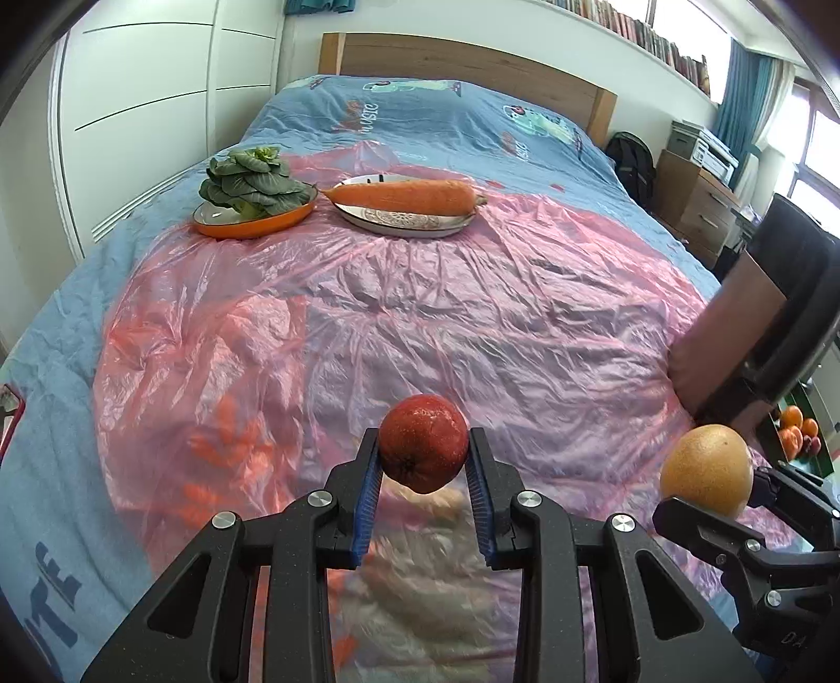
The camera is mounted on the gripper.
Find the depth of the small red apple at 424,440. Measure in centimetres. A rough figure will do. 10 centimetres
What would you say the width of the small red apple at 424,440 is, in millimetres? 31 millimetres
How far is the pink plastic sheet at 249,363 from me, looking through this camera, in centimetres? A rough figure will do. 18 centimetres
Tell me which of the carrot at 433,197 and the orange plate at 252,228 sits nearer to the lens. the orange plate
